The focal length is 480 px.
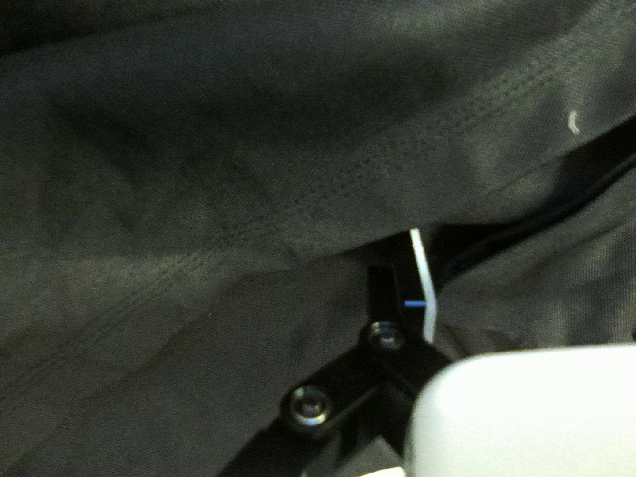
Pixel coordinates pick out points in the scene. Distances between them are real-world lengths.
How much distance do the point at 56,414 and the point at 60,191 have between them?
0.238ft

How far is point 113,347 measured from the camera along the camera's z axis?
0.14 metres

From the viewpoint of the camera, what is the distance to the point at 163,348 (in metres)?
0.15

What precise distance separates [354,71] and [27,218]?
0.08m

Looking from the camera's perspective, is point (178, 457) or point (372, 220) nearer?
point (372, 220)

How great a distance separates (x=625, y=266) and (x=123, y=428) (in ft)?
0.62

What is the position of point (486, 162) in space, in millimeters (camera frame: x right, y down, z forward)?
(42, -19, 118)

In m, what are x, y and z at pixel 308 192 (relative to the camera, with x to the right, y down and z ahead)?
(-0.002, -0.011, 0.120)

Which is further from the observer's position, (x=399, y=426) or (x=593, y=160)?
(x=593, y=160)

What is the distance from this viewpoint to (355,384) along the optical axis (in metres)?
0.10

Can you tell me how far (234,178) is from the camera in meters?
0.12

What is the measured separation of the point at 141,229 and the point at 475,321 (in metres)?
0.12

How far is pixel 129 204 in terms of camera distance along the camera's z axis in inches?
4.75

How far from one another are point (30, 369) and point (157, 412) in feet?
0.16

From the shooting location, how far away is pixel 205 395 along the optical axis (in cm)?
17.1

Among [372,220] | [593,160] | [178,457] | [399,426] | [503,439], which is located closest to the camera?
[503,439]

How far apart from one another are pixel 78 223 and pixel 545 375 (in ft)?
0.35

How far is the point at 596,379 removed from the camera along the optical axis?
7.0 centimetres

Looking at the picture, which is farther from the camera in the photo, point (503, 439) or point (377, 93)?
point (377, 93)

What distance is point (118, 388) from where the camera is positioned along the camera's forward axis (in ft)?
0.51

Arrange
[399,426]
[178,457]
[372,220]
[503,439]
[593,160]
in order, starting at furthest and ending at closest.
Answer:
[178,457] > [593,160] > [372,220] > [399,426] > [503,439]

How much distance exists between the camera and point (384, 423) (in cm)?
10.4

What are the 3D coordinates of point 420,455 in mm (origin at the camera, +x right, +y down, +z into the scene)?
(15, 31, 66)
